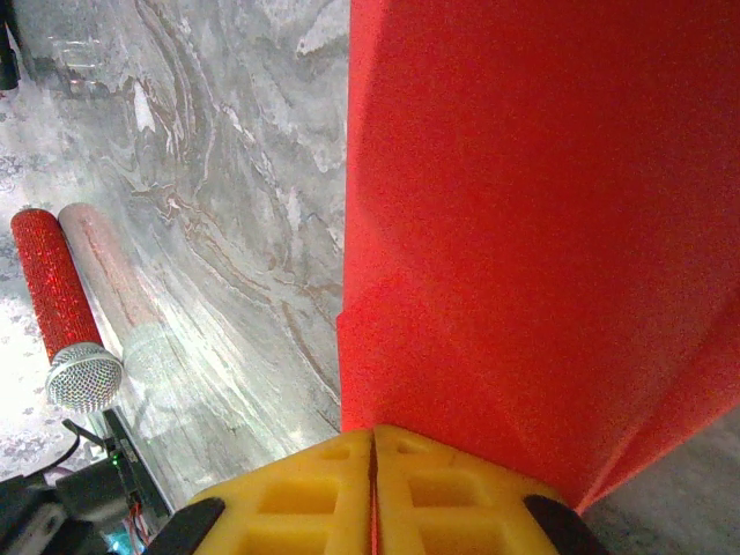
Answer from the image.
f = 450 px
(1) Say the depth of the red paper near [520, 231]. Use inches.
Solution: 2.2
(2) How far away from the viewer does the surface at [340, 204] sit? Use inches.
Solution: 3.5
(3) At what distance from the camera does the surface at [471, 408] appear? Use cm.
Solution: 7.1
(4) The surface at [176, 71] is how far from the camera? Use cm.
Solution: 13.5
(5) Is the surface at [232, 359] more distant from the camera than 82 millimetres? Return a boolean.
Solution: true
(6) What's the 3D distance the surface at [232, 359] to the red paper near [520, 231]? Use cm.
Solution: 12.7
